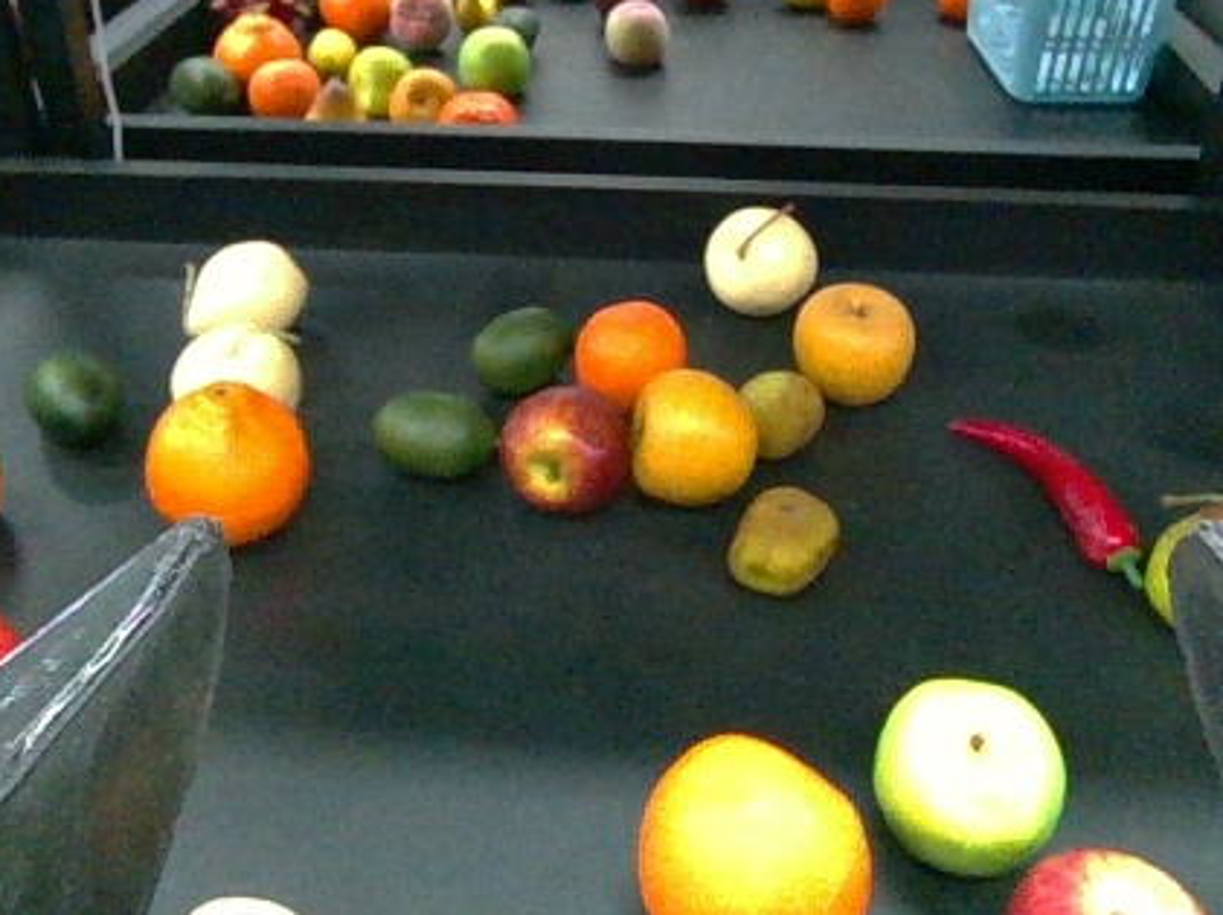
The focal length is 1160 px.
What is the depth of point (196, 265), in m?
1.021
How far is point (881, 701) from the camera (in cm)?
61.1
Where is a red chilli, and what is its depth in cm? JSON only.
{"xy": [1055, 489], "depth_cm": 73.6}
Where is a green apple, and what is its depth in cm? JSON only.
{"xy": [971, 774], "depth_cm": 50.3}
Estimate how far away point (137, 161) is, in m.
1.134
